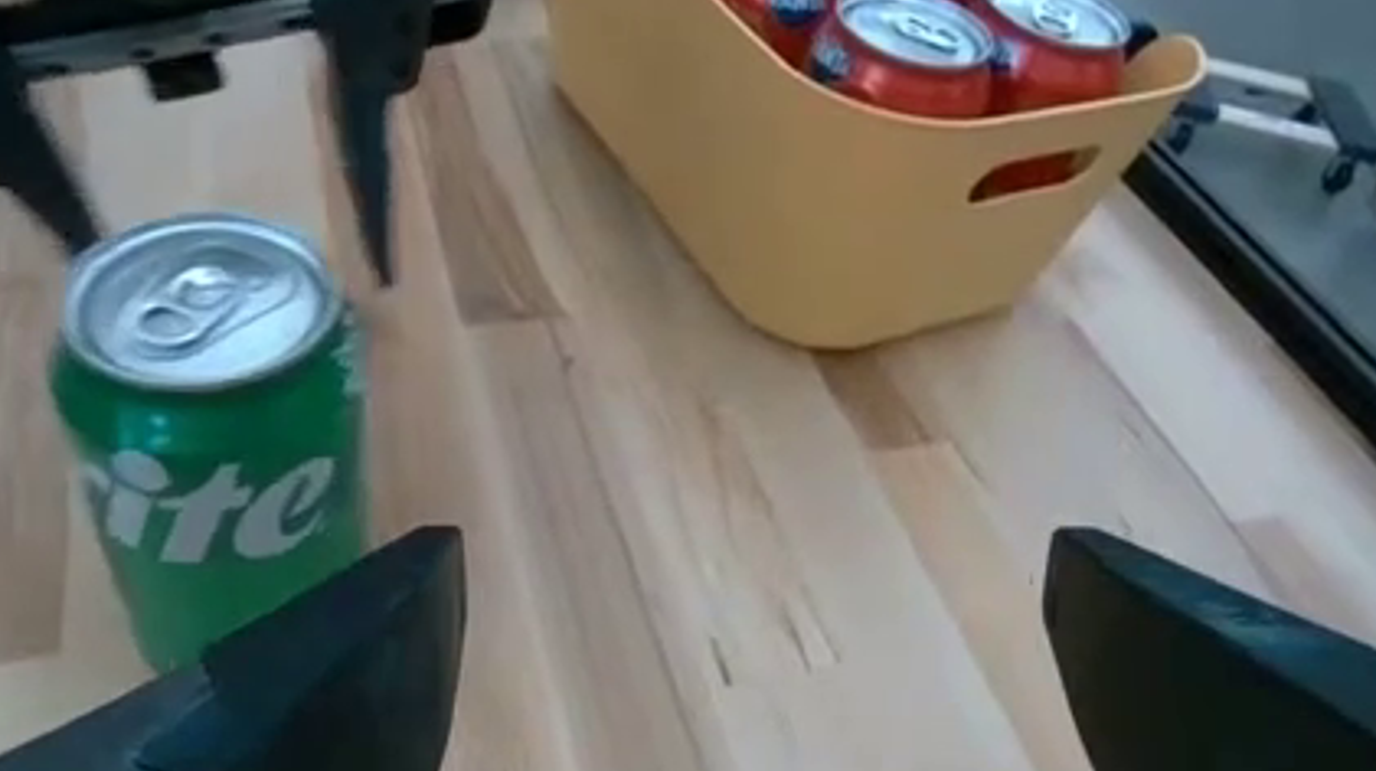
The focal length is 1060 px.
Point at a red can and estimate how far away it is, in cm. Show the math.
Pixel: (906, 47)
Edge pixels: (824, 29), (993, 71)
Size in the image = √((993 - 824)² + (71 - 29)²) = 174 px
Physical size ≈ 5.8 cm
Depth = focal length · physical size / size in the image = 1060 · 5.8 / 174 = 35.3 cm
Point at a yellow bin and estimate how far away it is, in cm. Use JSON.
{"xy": [812, 187], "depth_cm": 35.7}
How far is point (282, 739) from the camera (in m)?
0.066
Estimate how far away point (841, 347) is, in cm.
42.4
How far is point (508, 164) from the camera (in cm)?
47.8
